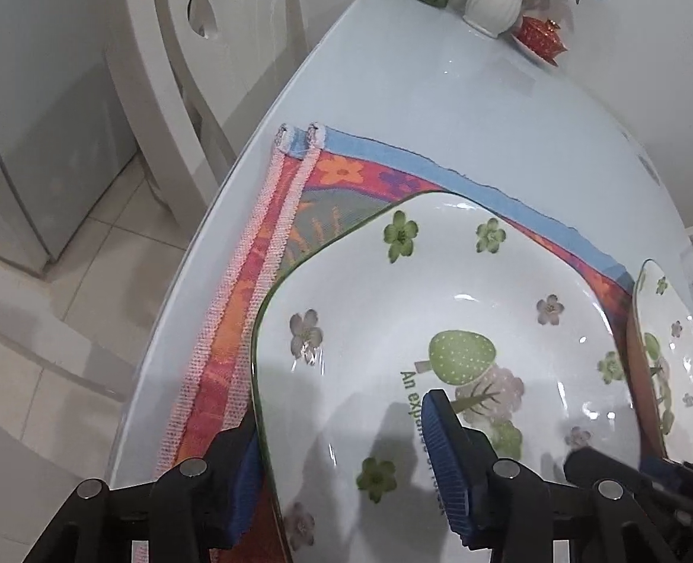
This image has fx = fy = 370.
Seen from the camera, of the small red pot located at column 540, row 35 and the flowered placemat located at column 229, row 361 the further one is the small red pot.
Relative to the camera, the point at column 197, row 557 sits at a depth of 5 centimeters.
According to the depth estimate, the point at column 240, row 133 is 33 centimeters from the camera.
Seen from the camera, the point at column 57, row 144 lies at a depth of 61 centimeters.
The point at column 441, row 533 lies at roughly 12 centimeters from the camera.
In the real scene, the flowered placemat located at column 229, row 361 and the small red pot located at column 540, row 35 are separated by 74 centimeters, point to point.
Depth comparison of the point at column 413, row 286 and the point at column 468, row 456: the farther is the point at column 413, row 286.
